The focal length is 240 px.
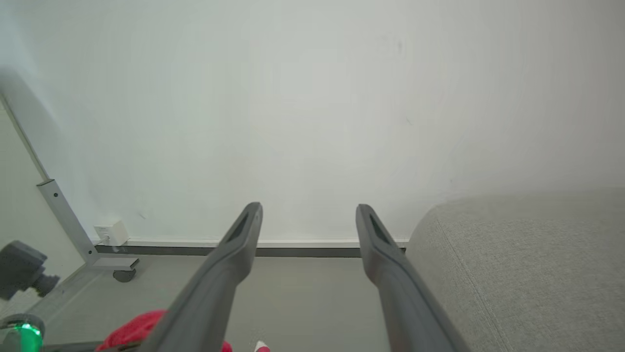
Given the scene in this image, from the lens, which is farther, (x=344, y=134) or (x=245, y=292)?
(x=245, y=292)

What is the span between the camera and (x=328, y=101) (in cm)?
58.4

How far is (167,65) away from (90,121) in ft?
1.151

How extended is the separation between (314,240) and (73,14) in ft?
2.972

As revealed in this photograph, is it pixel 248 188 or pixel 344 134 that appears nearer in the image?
pixel 344 134

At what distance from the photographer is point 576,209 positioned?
0.983 feet

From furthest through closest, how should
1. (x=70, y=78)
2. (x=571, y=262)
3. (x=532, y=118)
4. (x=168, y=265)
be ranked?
(x=168, y=265) > (x=70, y=78) > (x=532, y=118) > (x=571, y=262)

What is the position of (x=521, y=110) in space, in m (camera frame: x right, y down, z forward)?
(0.477, -0.194, 0.522)

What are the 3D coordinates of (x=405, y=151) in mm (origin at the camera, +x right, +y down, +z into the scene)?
(239, -112, 609)

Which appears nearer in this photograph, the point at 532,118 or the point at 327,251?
the point at 532,118

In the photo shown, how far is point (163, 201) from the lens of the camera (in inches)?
32.04

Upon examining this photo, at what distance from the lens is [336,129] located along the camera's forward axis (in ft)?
2.006

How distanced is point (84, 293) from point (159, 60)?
0.808 m

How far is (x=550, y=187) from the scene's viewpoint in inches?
23.21

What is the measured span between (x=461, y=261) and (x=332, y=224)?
0.465 m

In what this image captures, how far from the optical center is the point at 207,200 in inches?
30.77

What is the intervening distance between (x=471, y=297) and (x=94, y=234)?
1.192 metres

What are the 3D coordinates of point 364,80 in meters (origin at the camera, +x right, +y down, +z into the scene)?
(0.122, -0.267, 0.551)

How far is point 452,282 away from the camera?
0.968 feet

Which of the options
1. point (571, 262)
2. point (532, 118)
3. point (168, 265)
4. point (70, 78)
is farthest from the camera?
point (168, 265)

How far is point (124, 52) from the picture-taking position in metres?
0.601

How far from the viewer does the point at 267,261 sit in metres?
0.831

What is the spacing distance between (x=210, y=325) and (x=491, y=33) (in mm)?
675
